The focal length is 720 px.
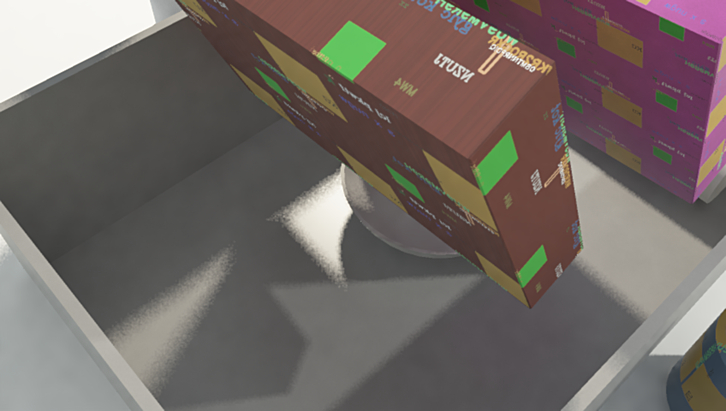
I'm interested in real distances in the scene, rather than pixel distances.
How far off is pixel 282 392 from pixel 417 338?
0.11m

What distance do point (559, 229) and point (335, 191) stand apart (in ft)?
0.96

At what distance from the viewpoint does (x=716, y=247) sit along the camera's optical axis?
0.43 meters

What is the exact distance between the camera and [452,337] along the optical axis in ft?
1.89

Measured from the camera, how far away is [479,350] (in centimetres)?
56.9

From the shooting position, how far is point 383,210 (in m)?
0.64

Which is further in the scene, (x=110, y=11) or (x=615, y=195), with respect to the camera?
(x=110, y=11)

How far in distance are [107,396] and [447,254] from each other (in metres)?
0.28

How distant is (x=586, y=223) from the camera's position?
645 millimetres

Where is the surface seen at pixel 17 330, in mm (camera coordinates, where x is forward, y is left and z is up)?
(574, 276, -100)

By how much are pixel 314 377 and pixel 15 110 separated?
0.943 feet

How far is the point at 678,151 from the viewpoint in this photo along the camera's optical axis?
0.46m

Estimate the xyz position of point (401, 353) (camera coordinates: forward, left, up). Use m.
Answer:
(0.566, -0.031, -0.116)

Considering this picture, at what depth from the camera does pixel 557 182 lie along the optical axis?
0.36 meters

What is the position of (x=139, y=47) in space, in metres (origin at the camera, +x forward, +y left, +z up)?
(0.533, 0.165, 0.117)

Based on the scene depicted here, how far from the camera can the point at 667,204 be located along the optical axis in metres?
0.66

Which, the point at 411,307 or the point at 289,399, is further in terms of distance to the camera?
the point at 411,307

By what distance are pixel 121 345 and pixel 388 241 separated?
225 millimetres

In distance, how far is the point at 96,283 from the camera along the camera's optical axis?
59.7 centimetres

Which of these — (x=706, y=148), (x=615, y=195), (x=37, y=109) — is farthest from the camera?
(x=615, y=195)

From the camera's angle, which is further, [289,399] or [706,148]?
[289,399]

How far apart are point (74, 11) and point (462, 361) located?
580 mm

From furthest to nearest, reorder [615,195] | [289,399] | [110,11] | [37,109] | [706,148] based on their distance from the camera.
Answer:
[110,11]
[615,195]
[289,399]
[37,109]
[706,148]
